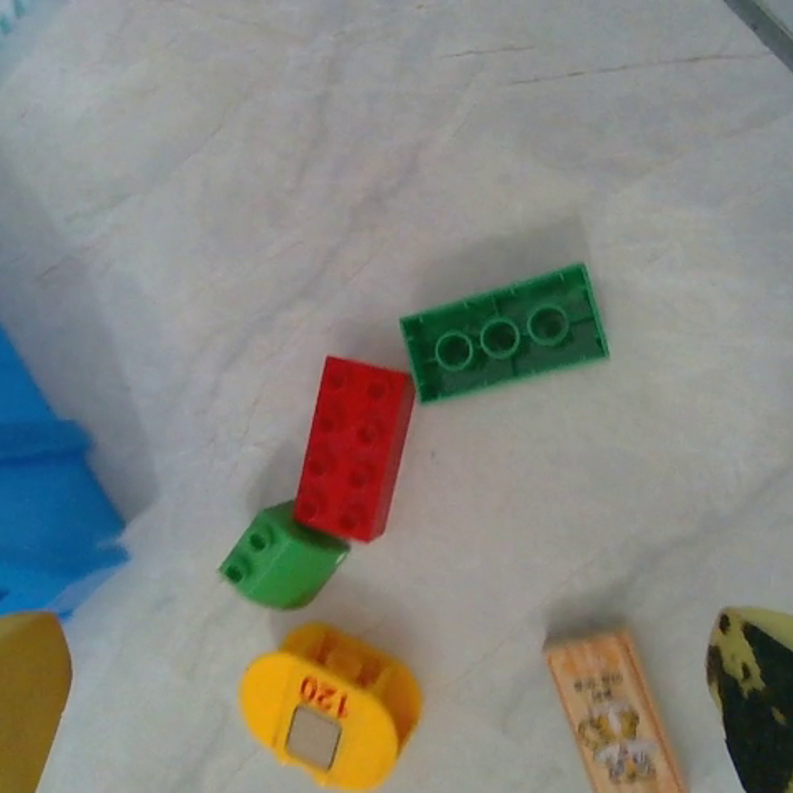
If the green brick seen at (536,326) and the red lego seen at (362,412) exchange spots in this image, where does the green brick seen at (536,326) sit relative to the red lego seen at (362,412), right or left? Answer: left
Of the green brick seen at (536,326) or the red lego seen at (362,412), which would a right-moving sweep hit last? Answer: the green brick
